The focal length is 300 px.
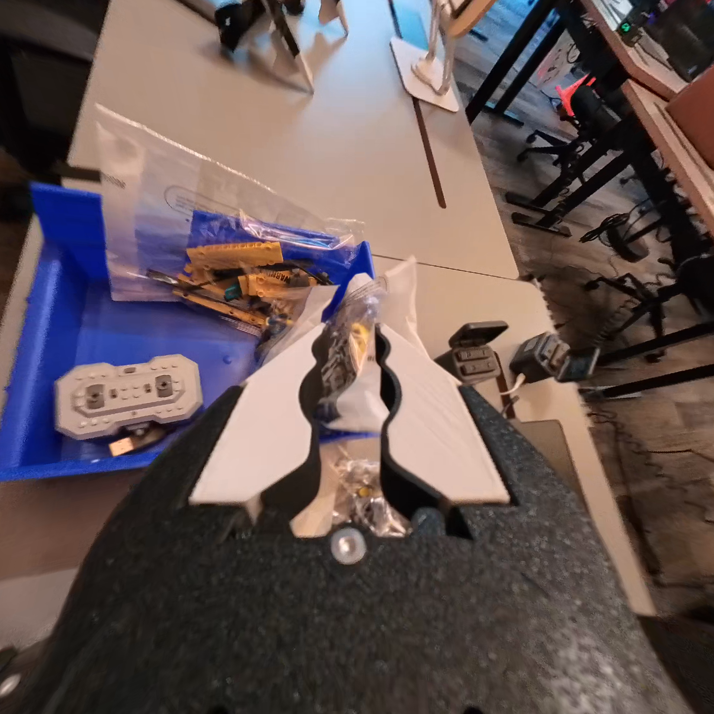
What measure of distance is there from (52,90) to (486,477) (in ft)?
3.31

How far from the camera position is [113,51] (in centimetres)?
44.2

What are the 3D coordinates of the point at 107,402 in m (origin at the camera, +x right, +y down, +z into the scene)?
(-0.207, 0.037, 0.248)

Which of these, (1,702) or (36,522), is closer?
(1,702)

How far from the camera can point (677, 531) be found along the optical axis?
1545 mm

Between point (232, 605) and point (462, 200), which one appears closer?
point (232, 605)

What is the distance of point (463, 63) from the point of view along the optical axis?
2.59 metres

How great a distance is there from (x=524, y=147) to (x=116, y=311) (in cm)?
320.5

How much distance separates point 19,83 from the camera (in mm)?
583

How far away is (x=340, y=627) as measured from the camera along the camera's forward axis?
0.04 metres

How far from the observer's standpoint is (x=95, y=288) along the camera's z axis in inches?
12.12

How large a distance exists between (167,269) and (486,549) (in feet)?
1.15

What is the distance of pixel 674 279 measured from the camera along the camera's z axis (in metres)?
2.68

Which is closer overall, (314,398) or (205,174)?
(314,398)

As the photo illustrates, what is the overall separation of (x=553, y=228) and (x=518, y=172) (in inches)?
21.50

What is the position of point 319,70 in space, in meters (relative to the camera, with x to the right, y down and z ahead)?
(-0.079, -0.596, 0.624)

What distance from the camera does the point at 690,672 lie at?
0.20m
